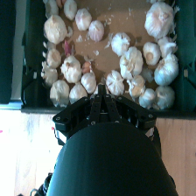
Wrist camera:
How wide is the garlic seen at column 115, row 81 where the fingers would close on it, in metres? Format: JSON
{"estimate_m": 0.038}
